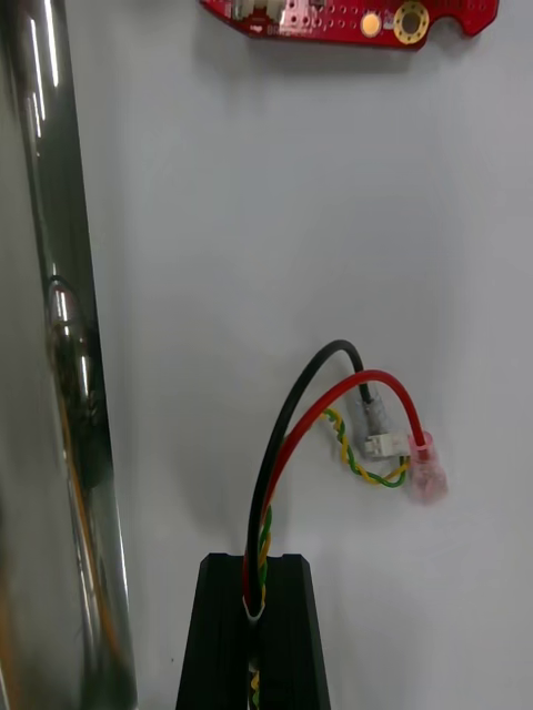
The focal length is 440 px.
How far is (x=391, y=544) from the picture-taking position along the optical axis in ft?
0.37

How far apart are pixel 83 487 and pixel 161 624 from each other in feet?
0.17

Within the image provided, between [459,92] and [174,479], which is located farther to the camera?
[174,479]

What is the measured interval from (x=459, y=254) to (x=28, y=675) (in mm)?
142

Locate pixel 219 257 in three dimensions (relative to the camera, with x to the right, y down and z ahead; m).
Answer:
(-0.008, -0.021, 0.094)

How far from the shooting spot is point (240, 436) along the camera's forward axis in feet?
0.35

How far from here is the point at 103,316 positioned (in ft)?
0.33

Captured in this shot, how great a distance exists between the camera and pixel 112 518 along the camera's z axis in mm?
116

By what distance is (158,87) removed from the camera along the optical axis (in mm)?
85

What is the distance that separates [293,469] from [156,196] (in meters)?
0.07

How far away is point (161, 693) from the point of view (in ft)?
0.45

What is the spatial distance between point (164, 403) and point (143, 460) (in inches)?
0.69

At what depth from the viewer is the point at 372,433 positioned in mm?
104

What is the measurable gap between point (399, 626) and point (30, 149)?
148mm

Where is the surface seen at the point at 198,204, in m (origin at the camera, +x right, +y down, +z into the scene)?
(-0.012, -0.031, 0.091)

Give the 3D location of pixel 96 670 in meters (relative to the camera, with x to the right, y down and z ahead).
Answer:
(-0.045, 0.089, 0.121)

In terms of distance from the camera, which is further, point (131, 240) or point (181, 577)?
point (181, 577)

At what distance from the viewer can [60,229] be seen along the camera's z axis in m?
0.09

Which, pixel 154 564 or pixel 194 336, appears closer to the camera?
pixel 194 336

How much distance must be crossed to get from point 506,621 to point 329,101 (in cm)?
13.7

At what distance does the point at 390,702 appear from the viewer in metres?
0.13
